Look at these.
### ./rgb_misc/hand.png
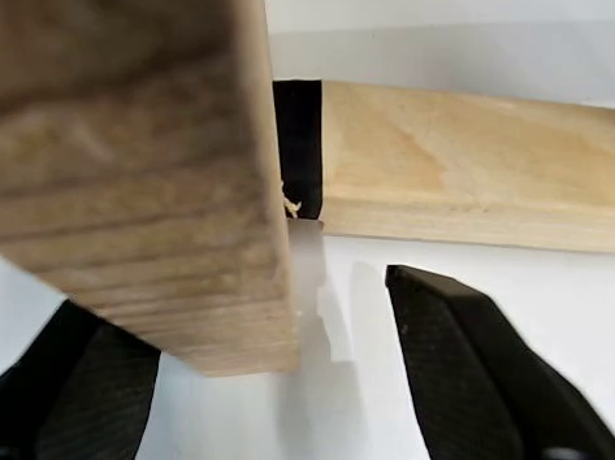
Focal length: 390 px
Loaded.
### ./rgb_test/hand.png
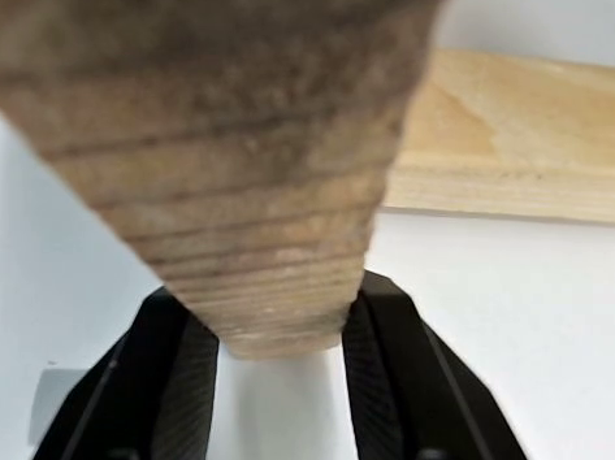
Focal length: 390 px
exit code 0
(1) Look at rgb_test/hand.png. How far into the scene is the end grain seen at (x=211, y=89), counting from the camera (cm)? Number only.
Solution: 3.9
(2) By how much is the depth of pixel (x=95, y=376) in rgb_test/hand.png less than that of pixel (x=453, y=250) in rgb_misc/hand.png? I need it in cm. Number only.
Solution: 6.9
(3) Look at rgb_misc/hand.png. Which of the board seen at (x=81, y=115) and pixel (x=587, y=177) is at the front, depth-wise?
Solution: board seen at (x=81, y=115)
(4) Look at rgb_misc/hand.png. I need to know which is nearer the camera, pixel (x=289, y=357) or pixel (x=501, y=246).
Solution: pixel (x=289, y=357)
